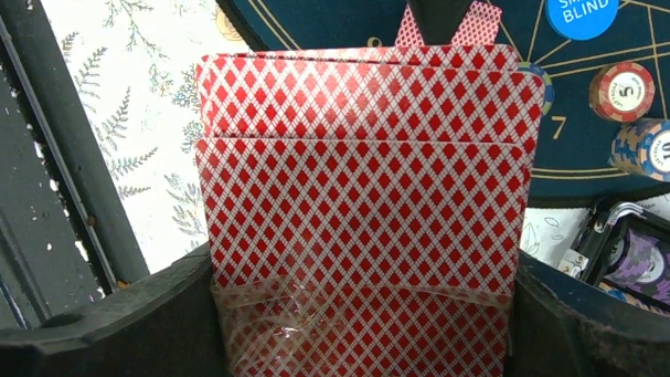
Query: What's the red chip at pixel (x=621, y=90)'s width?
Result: Approx. 4.3 cm
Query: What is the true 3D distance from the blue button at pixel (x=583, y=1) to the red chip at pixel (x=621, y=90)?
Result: Approx. 6.5 cm
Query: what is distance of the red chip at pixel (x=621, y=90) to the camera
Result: Approx. 32.4 cm
